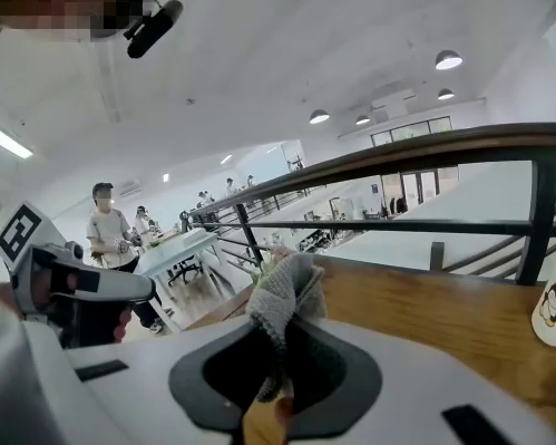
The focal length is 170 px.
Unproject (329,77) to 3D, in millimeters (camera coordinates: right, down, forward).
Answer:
(1239, -3553, 3345)

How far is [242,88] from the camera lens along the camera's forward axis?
3094 mm

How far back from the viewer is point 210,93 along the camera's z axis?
287.4 cm

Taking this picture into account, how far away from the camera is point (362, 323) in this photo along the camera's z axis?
25.3 cm

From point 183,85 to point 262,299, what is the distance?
3933 mm

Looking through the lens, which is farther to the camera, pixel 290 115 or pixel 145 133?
pixel 290 115

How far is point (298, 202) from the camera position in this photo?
5.300m

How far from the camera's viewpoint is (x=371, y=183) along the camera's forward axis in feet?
18.940

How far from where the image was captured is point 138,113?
2.352 metres

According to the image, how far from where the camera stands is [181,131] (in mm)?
3037

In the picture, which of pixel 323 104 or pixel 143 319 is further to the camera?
pixel 323 104

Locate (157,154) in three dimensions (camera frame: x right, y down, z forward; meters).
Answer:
(-2.535, -1.466, 3.020)

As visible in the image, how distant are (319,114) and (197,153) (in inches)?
115.87

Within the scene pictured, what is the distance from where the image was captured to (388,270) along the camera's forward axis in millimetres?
353

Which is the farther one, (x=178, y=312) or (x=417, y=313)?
(x=178, y=312)

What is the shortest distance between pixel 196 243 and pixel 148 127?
305.7cm

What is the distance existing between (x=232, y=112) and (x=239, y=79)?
72.1cm

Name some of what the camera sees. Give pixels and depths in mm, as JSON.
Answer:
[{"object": "cloth", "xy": [284, 292], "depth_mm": 95}]
